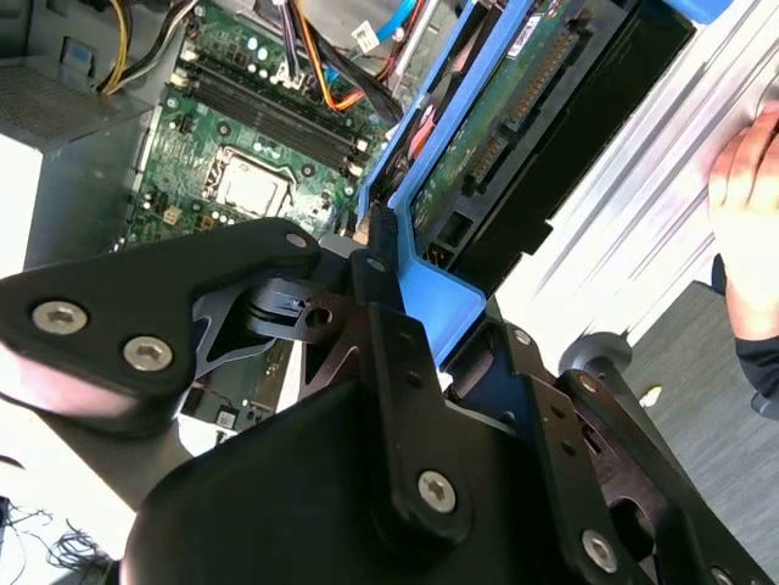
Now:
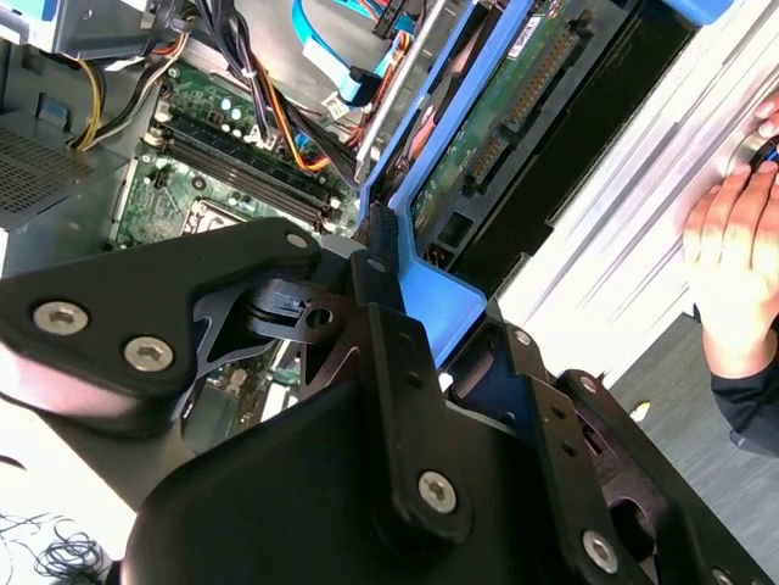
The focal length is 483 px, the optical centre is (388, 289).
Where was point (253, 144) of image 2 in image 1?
[280, 84]
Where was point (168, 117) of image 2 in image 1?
[195, 56]
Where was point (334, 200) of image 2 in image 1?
[361, 142]
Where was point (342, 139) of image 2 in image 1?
[372, 72]
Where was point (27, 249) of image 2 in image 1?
[59, 178]
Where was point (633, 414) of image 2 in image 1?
[644, 400]
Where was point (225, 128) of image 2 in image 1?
[252, 69]
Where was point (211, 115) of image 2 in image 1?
[237, 55]
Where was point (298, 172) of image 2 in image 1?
[325, 115]
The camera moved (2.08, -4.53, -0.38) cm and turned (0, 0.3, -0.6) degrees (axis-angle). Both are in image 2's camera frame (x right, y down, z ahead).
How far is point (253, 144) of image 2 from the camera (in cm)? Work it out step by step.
In image 1: (280, 84)
Lens distortion: small
With the camera's turn undone = (280, 84) rotated by (0, -0.3, 0.6) degrees = (279, 83)
Parallax in y = 83 - 144 = -61 px
Pixels from centre = 83 - 289 = -206 px
Depth = (focal length * move down - pixels from centre * move ahead) / parallax = (483 * (-4.53) - (-206) * (-0.38)) / (-61) = (-2187.99 - 78.28) / (-61) = -2266.27 / (-61) = 37.2 cm
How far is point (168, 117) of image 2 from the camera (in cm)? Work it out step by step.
In image 1: (195, 56)
Lens distortion: small
With the camera's turn undone = (195, 56) rotated by (0, -0.3, 0.6) degrees = (195, 53)
Parallax in y = 53 - 117 = -64 px
Pixels from centre = 53 - 289 = -236 px
Depth = (focal length * move down - pixels from centre * move ahead) / parallax = (483 * (-4.53) - (-236) * (-0.38)) / (-64) = (-2187.99 - 89.68) / (-64) = -2277.67 / (-64) = 35.6 cm
